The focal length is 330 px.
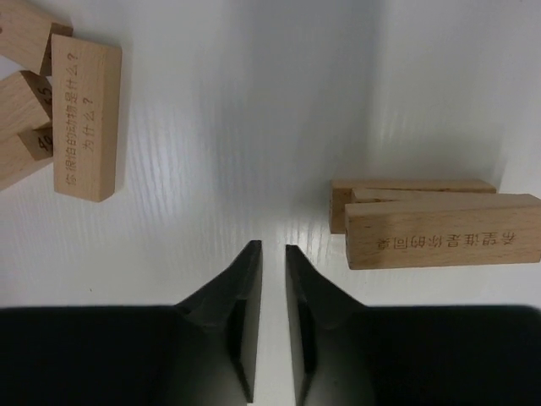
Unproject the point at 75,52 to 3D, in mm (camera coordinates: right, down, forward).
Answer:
(-88, -68, 144)

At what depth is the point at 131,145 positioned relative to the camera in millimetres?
170

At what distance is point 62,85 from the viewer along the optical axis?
15.0cm

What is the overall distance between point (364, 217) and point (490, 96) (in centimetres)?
8.5

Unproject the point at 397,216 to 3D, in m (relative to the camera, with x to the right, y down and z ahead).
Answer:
(0.047, 0.004, 0.130)

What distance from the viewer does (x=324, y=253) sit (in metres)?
0.183

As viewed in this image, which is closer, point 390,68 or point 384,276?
point 390,68

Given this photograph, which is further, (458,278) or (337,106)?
(458,278)

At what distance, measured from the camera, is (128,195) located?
18.0 centimetres

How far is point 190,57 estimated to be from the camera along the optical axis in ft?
0.504

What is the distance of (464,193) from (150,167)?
15.3 cm

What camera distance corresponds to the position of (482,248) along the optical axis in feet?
0.428

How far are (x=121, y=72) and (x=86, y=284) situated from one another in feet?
0.421

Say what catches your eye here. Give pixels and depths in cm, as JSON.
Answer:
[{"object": "tower", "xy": [435, 222], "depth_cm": 12.9}]

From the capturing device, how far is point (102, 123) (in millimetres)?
155

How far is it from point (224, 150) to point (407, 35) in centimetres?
9.8

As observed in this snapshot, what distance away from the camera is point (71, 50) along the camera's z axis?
14.4 cm

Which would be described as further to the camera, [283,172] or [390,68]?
[283,172]
